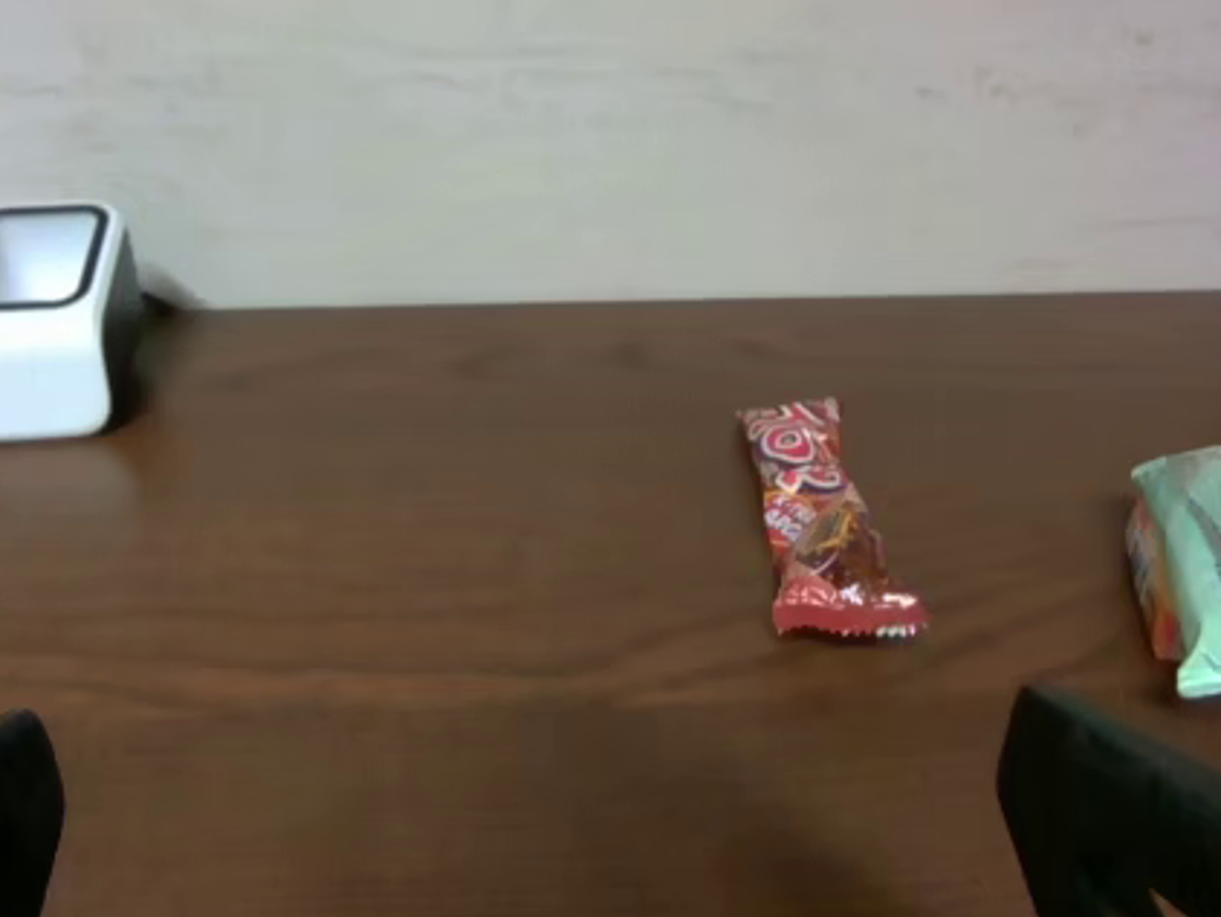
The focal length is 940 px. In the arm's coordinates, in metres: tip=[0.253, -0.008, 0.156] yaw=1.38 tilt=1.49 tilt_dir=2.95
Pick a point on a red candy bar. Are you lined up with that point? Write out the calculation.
Red candy bar: at (837, 597)
Spot straight below the gripper: below the image
Offset right in the image ≈ 0.115 m
Offset up in the image ≈ 0.202 m
Image right, in the arm's axes = (cos(yaw), sin(yaw)) = (cos(1.38), sin(1.38)) = (0.190, 0.982)
Image up, in the arm's axes = (-sin(yaw), cos(yaw)) = (-0.982, 0.190)
Move = offset right × image right + offset up × image up = 0.115 × (0.190, 0.982) + 0.202 × (-0.982, 0.190) = (-0.177, 0.151) m
Goal = tip + move = (0.253, -0.008) + (-0.177, 0.151) = (0.076, 0.143) m
Distance to move = √((-0.177)² + 0.151²) = 0.233 m
Lined up (within 0.02 m)? 0.233 ≥ 0.02, so no
